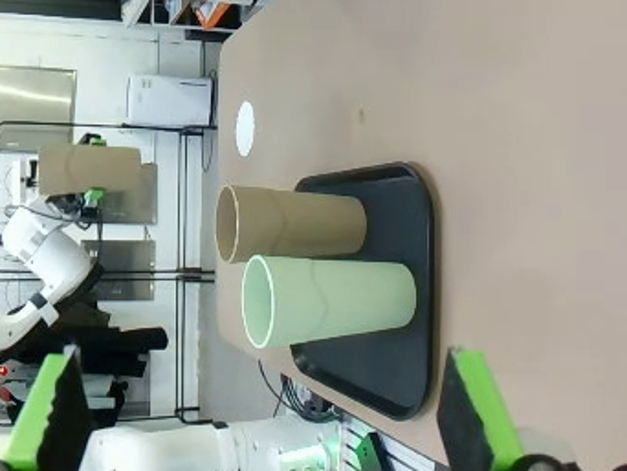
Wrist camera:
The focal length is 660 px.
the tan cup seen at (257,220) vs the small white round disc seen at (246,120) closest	the tan cup
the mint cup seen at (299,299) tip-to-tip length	17.2 centimetres
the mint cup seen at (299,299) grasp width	7.3 centimetres
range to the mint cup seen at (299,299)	58.2 centimetres
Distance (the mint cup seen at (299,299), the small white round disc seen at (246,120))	61.5 centimetres
